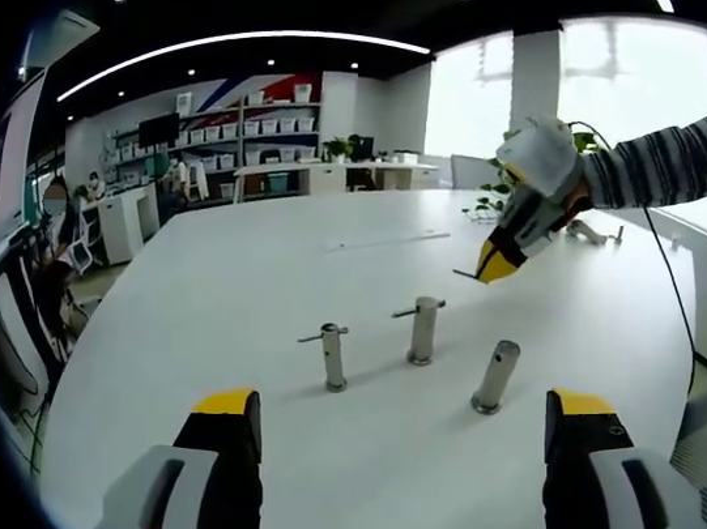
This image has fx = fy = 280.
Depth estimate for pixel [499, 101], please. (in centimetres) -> approximately 267.5 centimetres
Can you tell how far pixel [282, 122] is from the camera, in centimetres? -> approximately 449.2 centimetres
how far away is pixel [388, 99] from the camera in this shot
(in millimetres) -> approximately 5208 millimetres
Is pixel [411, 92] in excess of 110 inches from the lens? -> yes
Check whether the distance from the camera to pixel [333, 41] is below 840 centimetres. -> yes
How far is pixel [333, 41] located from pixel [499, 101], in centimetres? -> approximately 321.6 centimetres
